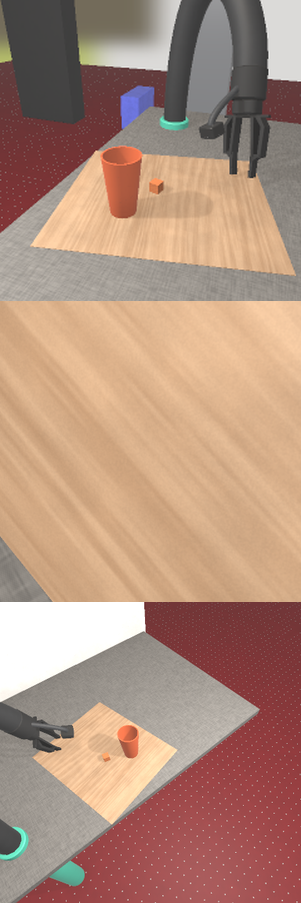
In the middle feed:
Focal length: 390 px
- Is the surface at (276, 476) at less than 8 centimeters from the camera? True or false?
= false
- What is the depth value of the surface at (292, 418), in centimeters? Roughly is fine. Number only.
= 10
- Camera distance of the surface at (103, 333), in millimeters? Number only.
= 123
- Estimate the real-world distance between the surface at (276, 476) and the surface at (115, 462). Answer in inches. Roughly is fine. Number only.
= 2
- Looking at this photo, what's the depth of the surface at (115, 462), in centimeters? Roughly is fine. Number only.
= 12
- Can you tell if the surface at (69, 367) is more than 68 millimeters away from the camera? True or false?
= true
